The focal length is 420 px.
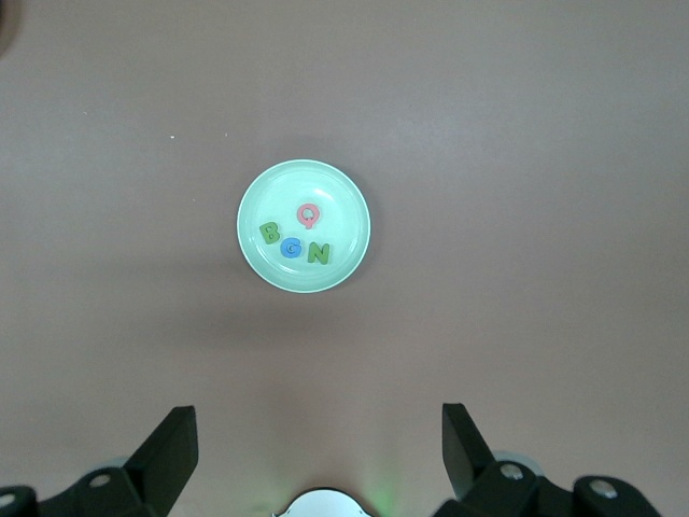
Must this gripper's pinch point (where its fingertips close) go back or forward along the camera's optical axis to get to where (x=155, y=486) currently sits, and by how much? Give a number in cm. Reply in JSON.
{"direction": "back", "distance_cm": 4.6}

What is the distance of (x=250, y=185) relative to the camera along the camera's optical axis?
0.634 m

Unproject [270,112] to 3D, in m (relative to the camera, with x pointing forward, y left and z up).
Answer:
(0.614, 0.113, 0.218)

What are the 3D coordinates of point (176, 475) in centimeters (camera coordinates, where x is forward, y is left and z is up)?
(13.1, 5.4, -6.8)

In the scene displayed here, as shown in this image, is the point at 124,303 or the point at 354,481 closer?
the point at 124,303

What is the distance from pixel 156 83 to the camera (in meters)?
0.609

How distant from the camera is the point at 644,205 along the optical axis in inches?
24.70

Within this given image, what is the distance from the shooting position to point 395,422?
27.39 inches

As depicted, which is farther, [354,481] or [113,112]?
[354,481]

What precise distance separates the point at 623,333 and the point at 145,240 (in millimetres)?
774

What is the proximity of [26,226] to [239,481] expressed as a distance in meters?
0.546

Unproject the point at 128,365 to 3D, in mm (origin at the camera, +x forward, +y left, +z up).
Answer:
(686, 362, -175)

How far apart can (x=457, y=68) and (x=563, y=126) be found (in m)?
0.180

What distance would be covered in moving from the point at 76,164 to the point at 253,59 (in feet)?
1.030

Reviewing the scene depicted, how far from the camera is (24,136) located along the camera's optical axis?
0.625 meters

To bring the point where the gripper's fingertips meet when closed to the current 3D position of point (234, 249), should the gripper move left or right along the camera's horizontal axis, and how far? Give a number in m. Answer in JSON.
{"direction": "left", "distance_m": 0.165}

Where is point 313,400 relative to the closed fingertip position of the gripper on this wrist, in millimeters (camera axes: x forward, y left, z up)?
(527, 44, -173)

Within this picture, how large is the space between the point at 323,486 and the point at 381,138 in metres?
0.589

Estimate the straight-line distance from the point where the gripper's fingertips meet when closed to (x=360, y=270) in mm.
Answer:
492

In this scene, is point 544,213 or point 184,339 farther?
point 184,339

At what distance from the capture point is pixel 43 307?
0.671 meters

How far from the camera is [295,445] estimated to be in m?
0.706

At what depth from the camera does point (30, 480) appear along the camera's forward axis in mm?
725

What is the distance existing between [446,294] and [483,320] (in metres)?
0.075

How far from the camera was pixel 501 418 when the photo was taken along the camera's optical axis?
0.692 meters
